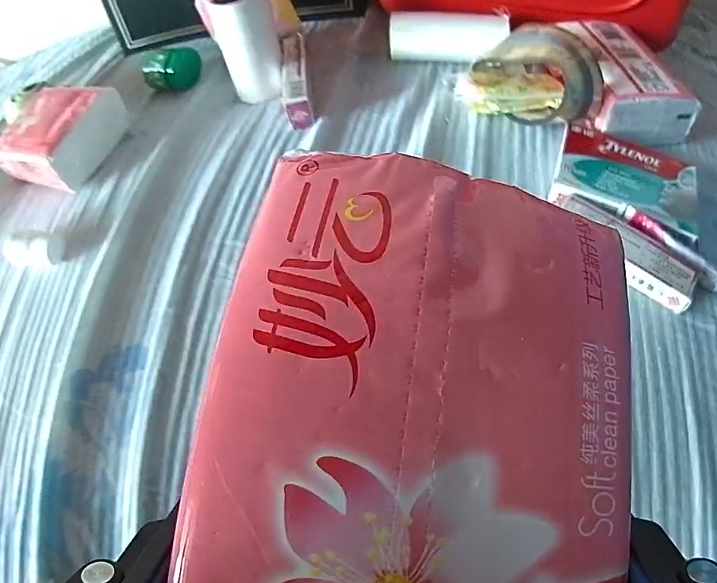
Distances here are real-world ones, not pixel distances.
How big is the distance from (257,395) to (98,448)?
235 mm

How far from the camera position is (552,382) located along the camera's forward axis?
3.14 inches

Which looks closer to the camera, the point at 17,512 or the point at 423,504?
the point at 423,504

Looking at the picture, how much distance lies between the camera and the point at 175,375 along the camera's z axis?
27.1cm

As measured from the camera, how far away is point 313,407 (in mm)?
77

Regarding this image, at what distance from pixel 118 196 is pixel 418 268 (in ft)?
1.13

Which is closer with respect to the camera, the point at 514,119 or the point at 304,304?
the point at 304,304

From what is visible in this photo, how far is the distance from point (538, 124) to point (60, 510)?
0.41 metres

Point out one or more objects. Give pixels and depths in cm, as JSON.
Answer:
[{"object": "striped cloth", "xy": [13, 368], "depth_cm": 28.9}, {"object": "glossy pack", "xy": [402, 431], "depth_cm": 7.5}]

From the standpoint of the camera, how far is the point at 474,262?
0.09 metres

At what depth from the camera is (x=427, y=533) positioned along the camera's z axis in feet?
0.22

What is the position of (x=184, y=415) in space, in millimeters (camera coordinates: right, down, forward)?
(-99, 68, 257)

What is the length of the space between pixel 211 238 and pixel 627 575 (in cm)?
30.4

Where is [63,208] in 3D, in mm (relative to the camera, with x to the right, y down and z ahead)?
(-254, -76, 362)

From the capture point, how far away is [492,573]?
0.216 feet

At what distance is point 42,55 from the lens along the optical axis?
1.801 ft

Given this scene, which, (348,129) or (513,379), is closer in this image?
(513,379)

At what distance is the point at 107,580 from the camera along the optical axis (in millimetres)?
66
